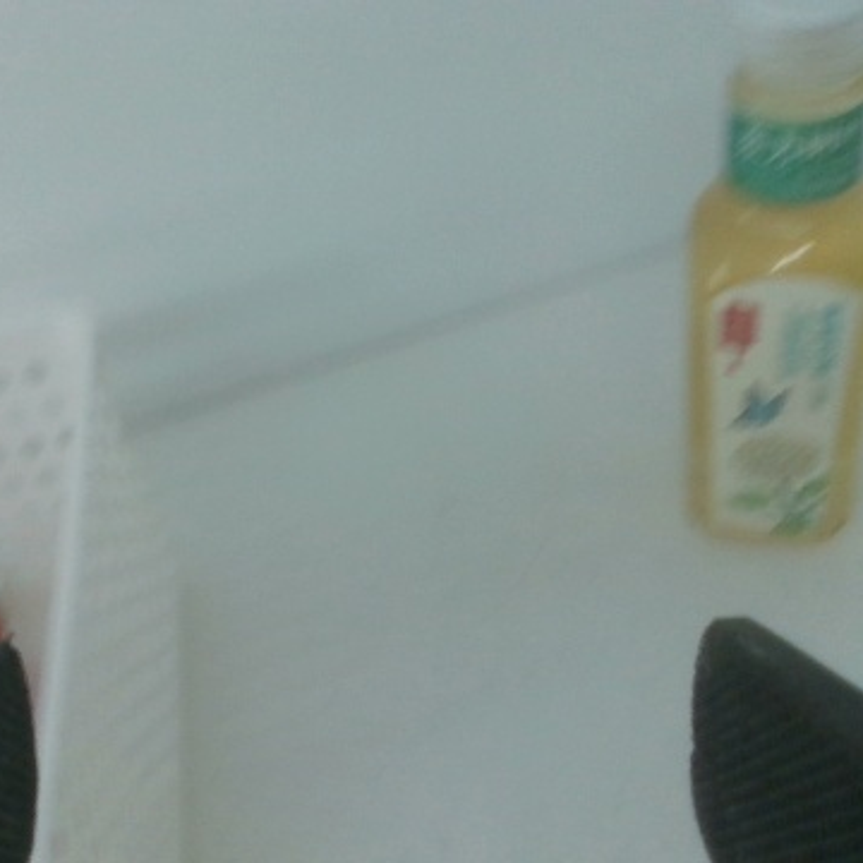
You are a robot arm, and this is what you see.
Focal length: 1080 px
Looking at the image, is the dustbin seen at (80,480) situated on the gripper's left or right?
Left.
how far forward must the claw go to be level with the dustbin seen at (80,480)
Approx. 207 mm.
